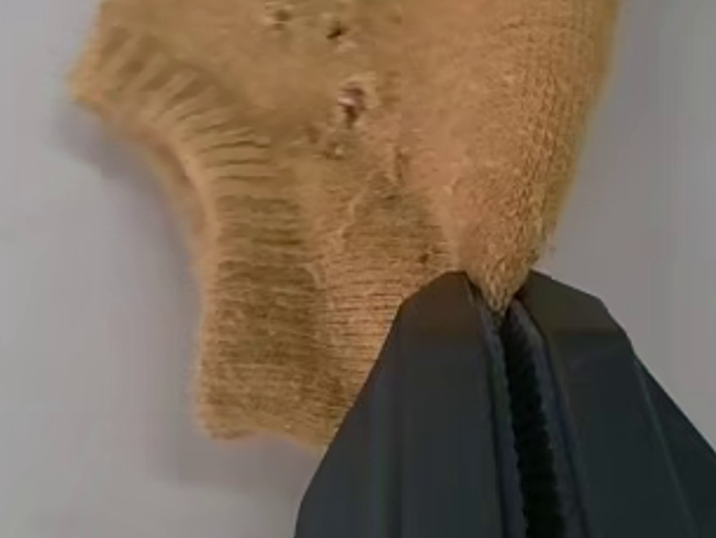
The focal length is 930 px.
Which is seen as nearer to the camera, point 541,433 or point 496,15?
point 541,433

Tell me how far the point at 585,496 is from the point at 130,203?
0.089 metres

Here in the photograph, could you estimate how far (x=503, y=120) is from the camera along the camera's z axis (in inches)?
4.30

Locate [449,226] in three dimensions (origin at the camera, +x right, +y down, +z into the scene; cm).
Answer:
(1.0, -0.5, 10.4)

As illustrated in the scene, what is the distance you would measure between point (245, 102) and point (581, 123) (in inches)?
1.84

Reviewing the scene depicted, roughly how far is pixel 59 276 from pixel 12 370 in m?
0.014

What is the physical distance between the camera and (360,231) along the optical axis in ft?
0.379

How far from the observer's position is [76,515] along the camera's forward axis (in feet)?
0.398

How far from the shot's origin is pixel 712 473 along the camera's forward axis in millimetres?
67

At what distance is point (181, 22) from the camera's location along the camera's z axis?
0.135 metres

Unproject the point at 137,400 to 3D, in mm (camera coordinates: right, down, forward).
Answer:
(-29, 17, 124)

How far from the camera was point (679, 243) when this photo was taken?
0.129 metres

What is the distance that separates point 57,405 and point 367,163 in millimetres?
53

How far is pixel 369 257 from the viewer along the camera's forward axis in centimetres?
11.2

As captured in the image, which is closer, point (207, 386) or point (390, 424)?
point (390, 424)

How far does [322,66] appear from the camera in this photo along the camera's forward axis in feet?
0.431

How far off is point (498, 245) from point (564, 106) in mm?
24

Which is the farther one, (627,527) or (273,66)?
(273,66)

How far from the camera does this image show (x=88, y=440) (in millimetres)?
124

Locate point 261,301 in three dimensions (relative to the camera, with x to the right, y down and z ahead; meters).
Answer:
(-0.012, 0.004, 0.115)
